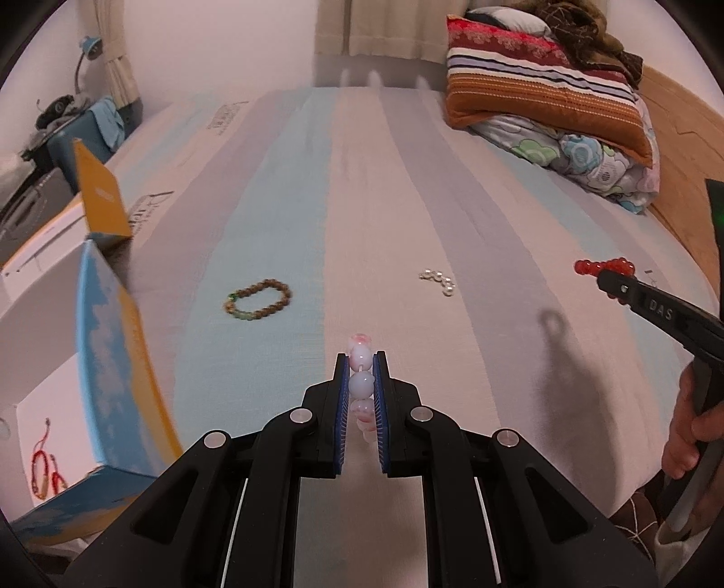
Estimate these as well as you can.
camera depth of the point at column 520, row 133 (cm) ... 60.4
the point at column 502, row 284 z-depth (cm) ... 31.4
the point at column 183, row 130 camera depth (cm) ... 66.5
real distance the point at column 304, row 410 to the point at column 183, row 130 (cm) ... 101.1
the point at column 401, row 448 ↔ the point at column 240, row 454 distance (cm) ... 4.5
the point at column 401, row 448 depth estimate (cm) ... 6.6
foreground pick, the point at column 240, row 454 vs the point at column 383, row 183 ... point at column 240, row 454
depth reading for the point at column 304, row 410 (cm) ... 7.6
